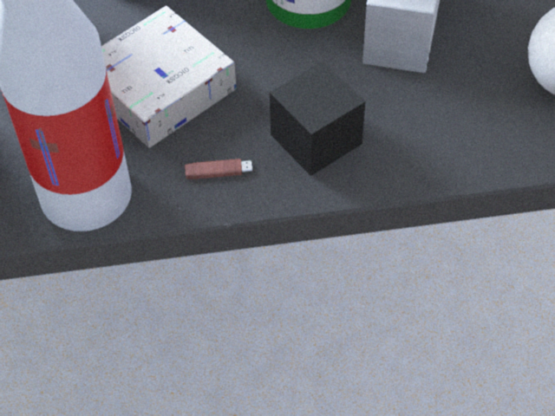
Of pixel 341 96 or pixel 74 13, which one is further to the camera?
pixel 341 96

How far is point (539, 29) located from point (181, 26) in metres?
0.245

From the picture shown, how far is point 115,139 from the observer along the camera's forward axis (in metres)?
0.653

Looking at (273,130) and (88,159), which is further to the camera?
(273,130)

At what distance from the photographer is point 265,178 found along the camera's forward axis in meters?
0.715

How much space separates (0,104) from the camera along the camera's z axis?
2.479 ft

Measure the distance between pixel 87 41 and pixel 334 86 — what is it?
0.183 m

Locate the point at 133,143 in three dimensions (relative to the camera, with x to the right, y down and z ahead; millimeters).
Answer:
(-98, -44, 734)

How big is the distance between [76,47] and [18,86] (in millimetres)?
38

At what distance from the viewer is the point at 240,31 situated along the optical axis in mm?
792

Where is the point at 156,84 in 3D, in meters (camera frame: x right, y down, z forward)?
(-0.081, -0.083, 0.726)

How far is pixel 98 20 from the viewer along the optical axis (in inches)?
31.54

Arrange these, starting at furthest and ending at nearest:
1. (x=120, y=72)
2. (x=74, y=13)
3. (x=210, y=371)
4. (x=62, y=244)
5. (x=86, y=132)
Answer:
(x=210, y=371), (x=120, y=72), (x=62, y=244), (x=86, y=132), (x=74, y=13)

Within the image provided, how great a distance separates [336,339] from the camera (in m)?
1.542

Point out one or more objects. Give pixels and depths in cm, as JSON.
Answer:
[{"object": "plug", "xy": [217, 168], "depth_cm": 71.3}, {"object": "block", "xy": [316, 118], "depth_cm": 68.6}]

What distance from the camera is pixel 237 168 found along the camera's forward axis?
0.713m

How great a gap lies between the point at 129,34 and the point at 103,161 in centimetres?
13.9

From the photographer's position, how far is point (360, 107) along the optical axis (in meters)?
0.695
